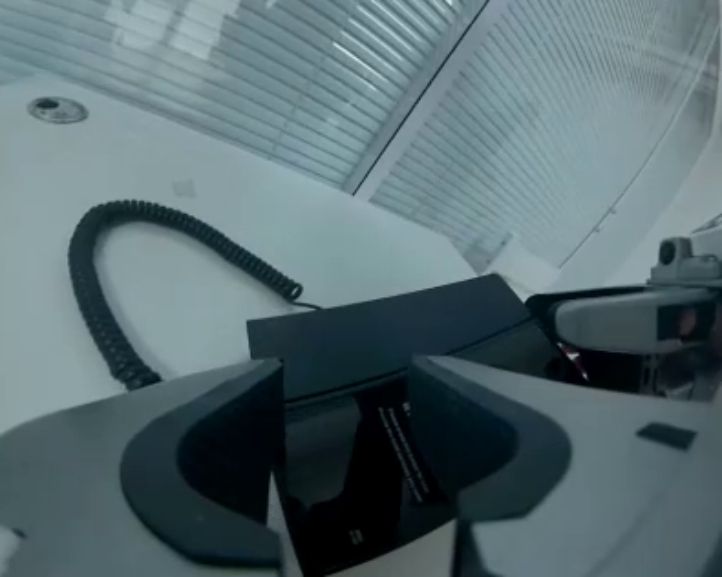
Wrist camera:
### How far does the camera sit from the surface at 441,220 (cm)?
Its depth is about 63.5 cm.

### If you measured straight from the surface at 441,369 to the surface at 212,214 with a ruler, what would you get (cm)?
About 23.6 cm apart.

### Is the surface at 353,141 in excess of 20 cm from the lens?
yes

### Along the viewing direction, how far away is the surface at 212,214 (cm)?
It's 23.0 cm away.

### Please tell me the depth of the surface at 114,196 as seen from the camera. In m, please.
Depth: 0.165 m.

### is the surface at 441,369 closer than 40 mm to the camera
no

